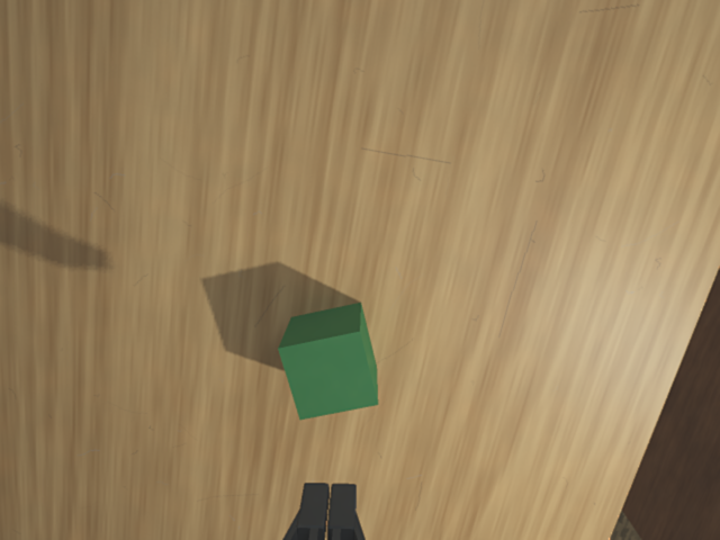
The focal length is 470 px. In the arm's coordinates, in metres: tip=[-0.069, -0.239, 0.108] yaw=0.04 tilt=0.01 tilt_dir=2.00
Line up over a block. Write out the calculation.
Block: at (330, 361)
Going straight down, the gripper lands at: (340, 398)
Gap right in the picture ≈ -0.004 m
Gap up in the picture ≈ 0.018 m
Picture right, in the arm's axes = (cos(yaw), sin(yaw)) = (cos(0.04), sin(0.04)) = (0.999, 0.040)
Picture up, in the arm's axes = (-sin(yaw), cos(yaw)) = (-0.040, 0.999)
Move = gap right × picture right + gap up × picture up = -0.004 × (0.999, 0.040) + 0.018 × (-0.040, 0.999) = (-0.005, 0.018) m
Goal = tip + move = (-0.069, -0.239) + (-0.005, 0.018) = (-0.074, -0.221) m
Distance to move = √((-0.005)² + 0.018²) = 0.019 m
Lined up to begin with (within 0.02 m)? 0.019 < 0.02, so yes
